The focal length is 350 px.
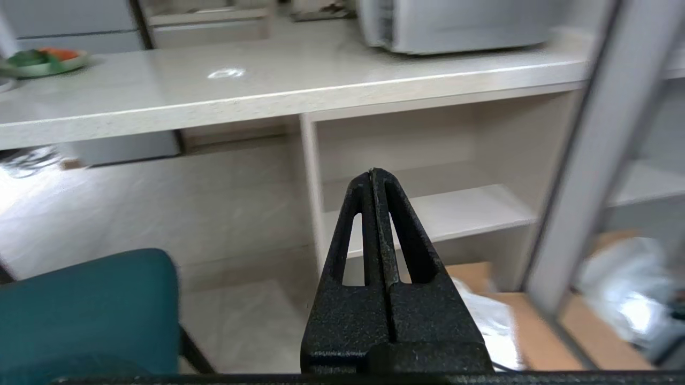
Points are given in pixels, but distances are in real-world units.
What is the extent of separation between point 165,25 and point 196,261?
147.9 cm

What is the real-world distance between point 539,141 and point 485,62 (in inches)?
10.66

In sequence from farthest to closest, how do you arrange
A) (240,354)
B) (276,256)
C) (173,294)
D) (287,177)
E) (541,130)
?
(287,177) → (276,256) → (240,354) → (541,130) → (173,294)

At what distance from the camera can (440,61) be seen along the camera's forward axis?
26.60 inches

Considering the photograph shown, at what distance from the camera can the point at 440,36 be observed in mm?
652

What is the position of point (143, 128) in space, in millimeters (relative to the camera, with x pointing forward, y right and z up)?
(530, -311, 101)

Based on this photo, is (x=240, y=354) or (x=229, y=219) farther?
(x=229, y=219)

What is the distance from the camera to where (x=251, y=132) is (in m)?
2.368

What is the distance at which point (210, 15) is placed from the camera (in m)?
2.094

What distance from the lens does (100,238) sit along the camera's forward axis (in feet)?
5.193

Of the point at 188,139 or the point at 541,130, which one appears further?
the point at 188,139

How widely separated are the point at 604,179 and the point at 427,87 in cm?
41.8

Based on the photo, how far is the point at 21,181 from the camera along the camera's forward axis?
2053 mm

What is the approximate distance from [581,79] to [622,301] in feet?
1.929

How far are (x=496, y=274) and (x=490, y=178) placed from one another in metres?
0.305

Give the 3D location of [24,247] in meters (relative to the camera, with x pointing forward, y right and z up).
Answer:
(1.555, -1.456, -0.247)

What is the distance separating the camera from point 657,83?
568 millimetres

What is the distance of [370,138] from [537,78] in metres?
0.459

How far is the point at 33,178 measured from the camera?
2.060 metres

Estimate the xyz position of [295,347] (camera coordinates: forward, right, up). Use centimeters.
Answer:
(107.9, -15.2, -48.2)

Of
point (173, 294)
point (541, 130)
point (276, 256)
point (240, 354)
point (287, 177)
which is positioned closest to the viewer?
point (173, 294)

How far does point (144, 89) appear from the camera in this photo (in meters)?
0.610

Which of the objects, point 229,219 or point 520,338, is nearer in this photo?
point 520,338
